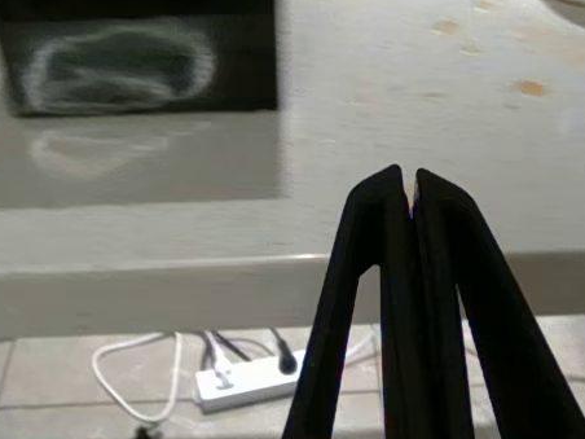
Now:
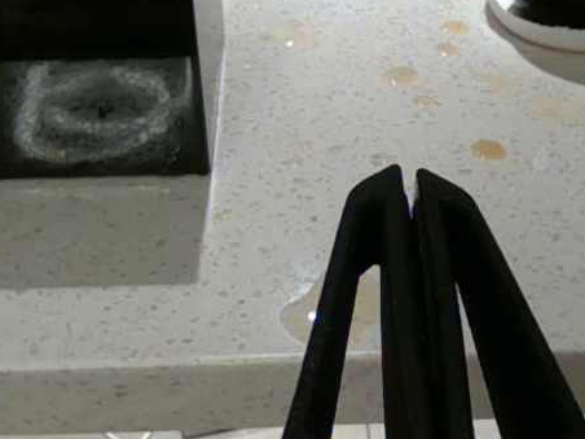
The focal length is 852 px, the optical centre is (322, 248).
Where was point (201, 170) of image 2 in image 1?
[273, 106]
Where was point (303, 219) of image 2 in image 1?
[370, 146]
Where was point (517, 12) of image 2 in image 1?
out of view
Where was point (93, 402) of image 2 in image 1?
[197, 299]
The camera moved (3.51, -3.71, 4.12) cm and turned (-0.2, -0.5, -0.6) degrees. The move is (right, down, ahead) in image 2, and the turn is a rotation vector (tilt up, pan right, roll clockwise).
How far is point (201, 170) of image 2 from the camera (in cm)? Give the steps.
Same point in image 1: (273, 106)
Lens distortion: small
Corrected for the turn = (273, 106) rotated by (0.2, 0.5, 0.6) degrees = (282, 103)
Disparity in x = 282 - 201 = 81 px
Pixels from centre = 282 - 322 = -40 px
Depth = (focal length * move right - pixels from centre * move ahead) / disparity = (852 * 3.51 - (-40) * 4.12) / 81 = (2990.52 - (-164.8)) / 81 = 3155.32 / 81 = 39.0 cm
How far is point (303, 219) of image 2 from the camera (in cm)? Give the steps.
Same point in image 1: (370, 146)
Lens distortion: small
Corrected for the turn = (370, 146) rotated by (0.2, 0.5, 0.6) degrees = (379, 143)
Disparity in x = 379 - 303 = 76 px
Pixels from centre = 379 - 322 = 57 px
Depth = (focal length * move right - pixels from centre * move ahead) / disparity = (852 * 3.51 - 57 * 4.12) / 76 = (2990.52 - 234.84) / 76 = 2755.68 / 76 = 36.3 cm
